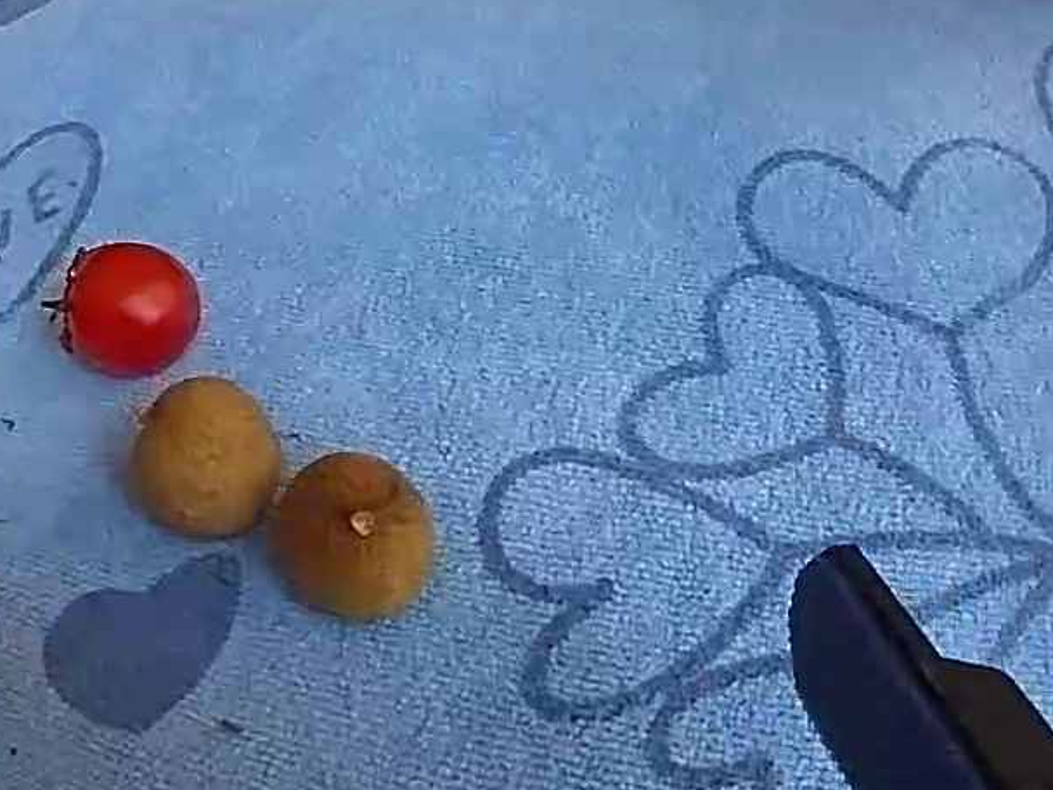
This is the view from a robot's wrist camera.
Can you see a red tomato? (yes/no)
Answer:
Yes
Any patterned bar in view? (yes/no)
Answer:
No
